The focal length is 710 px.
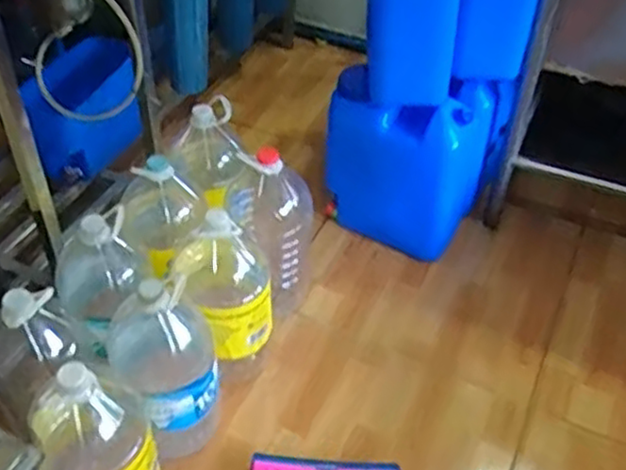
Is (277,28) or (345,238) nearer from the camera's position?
(345,238)

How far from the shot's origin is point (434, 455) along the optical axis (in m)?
1.518

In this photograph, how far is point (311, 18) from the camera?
284.6 cm

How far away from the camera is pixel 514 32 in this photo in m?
1.666

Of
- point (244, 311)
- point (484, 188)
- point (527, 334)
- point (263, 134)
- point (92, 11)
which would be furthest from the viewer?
point (263, 134)

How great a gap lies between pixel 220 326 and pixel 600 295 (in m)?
1.051

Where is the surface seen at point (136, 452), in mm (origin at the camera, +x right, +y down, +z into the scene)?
(-291, 356, 1146)

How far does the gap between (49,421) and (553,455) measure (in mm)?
1028

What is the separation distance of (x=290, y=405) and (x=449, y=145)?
27.52 inches

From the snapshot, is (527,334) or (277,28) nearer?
(527,334)

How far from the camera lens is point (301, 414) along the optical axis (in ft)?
5.095

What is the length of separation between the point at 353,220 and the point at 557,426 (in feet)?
2.331

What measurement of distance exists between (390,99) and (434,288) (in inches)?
20.16

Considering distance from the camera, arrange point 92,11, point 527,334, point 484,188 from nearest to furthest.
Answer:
point 92,11, point 527,334, point 484,188

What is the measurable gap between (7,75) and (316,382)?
91.9 cm

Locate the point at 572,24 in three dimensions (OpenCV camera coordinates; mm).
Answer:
(579, -475, 1638)

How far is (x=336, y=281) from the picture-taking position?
72.63 inches

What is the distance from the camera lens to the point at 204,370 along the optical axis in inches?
51.18

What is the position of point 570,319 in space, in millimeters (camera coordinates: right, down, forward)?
(639, 209, 1847)

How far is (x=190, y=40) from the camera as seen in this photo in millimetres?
1871

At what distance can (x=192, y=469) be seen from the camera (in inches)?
56.97

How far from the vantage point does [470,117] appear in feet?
5.524

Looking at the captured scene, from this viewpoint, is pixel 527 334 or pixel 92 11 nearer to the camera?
pixel 92 11
